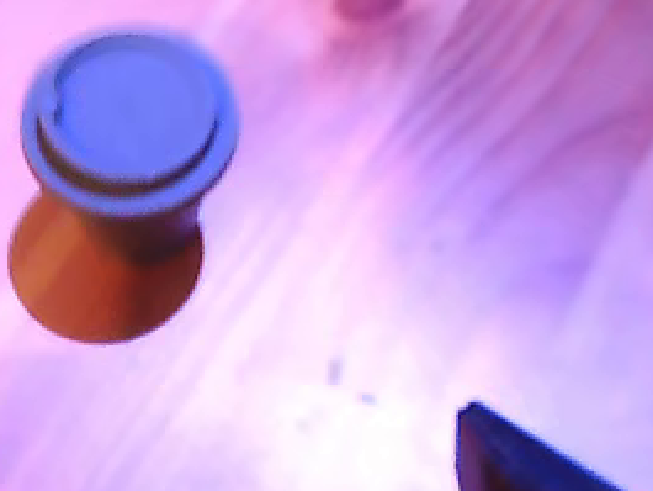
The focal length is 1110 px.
Q1. Tell me the distance from the viewpoint to pixel (193,280).
A1. 20.9 centimetres

Q2. Can you tell how far pixel (161,383) is from the camera?
A2. 20.0 centimetres

Q3. Distance of pixel (257,381) from the lens?
A3. 20.2 centimetres

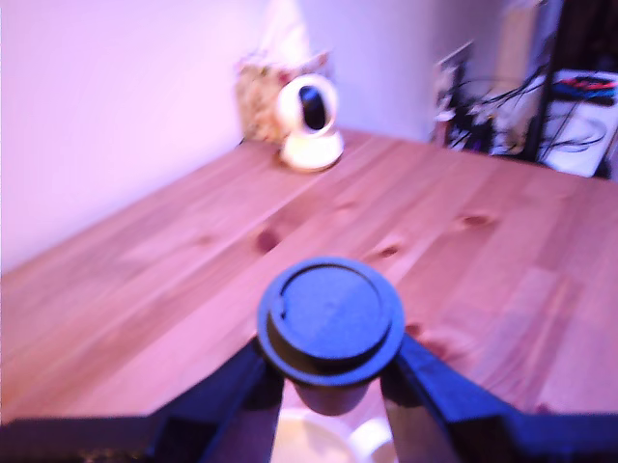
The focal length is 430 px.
Q4. Tell me the distance from the viewpoint to pixel (186,265).
A4. 46.7 centimetres

Q5. Can you tell how far pixel (566,331) is from the camera?
A5. 35.3 centimetres

Q6. Distance of pixel (548,129) from the lens?
A6. 138.6 centimetres

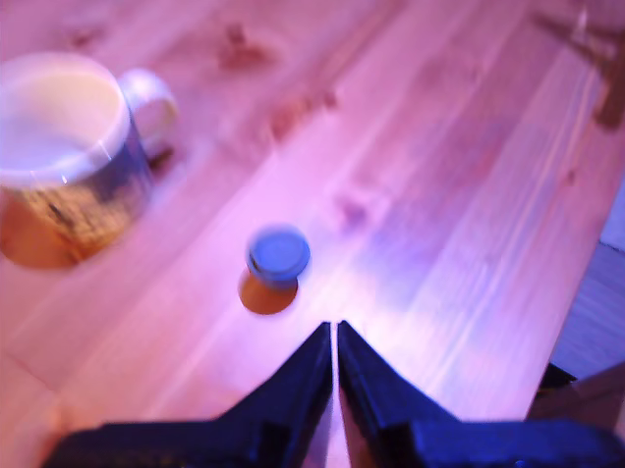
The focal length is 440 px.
Q7. Tell me the distance from the viewpoint to pixel (525,72).
A7. 38.0 centimetres

Q8. Can you tell how far pixel (482,342) is from the camera?
A8. 27.1 centimetres

Q9. Distance of pixel (369,397) from the lens?
A9. 8.3 centimetres

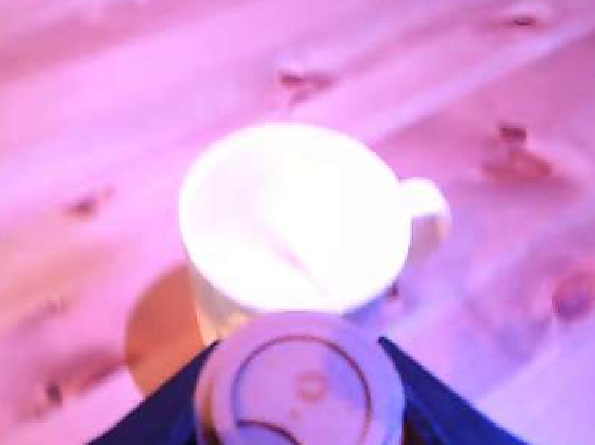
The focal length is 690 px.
Q10. Tell me the distance from the viewpoint to pixel (534,122).
A10. 40.8 centimetres

Q11. Can you tell how far pixel (113,162) is from the camera?
A11. 36.1 centimetres

Q12. Distance of pixel (398,322) from the lens?
A12. 31.8 centimetres

